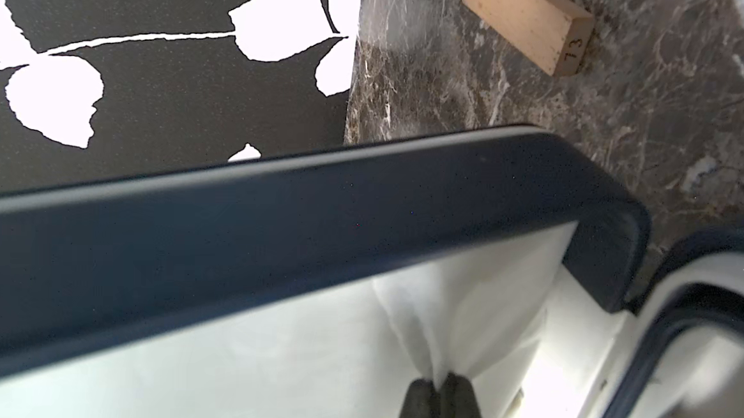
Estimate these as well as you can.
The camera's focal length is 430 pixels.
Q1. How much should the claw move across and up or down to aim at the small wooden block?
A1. 3.8 cm right / 5.5 cm up

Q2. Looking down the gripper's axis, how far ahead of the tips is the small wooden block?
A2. 12.8 cm

